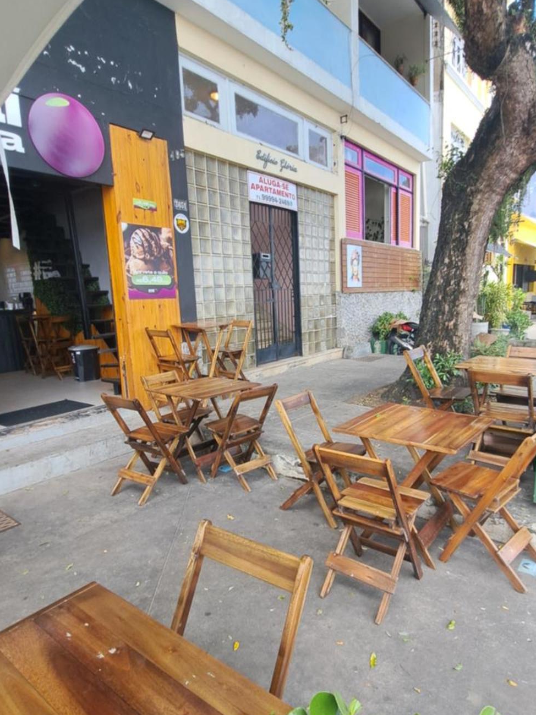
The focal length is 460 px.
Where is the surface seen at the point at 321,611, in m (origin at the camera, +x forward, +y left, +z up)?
(2.33, -0.28, -1.30)

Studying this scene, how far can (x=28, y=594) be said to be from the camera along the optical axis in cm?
258

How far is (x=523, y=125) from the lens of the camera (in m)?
5.08

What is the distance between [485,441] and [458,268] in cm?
248

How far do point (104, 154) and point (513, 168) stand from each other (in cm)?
457

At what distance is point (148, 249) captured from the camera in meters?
5.61

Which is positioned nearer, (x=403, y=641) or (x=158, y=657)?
(x=158, y=657)

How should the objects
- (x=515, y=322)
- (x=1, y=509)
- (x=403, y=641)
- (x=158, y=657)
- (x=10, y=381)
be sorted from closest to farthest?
1. (x=158, y=657)
2. (x=403, y=641)
3. (x=1, y=509)
4. (x=10, y=381)
5. (x=515, y=322)

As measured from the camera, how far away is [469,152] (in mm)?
5594

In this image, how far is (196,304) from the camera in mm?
6346

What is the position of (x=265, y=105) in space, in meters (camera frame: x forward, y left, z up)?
(7.40, 0.02, 3.95)

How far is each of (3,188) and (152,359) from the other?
348 cm

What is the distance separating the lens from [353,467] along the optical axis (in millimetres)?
2354

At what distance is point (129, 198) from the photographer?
541 centimetres

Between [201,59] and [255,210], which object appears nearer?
[201,59]

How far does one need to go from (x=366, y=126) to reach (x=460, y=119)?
22.0ft

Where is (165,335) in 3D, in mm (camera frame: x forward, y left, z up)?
(5694, 1222, 257)

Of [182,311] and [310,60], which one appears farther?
[310,60]

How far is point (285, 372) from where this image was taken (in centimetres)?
807

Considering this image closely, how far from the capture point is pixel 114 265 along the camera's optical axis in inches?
213

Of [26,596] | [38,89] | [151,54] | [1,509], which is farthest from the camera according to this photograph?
[151,54]

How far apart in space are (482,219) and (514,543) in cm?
414

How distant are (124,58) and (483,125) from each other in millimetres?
4192
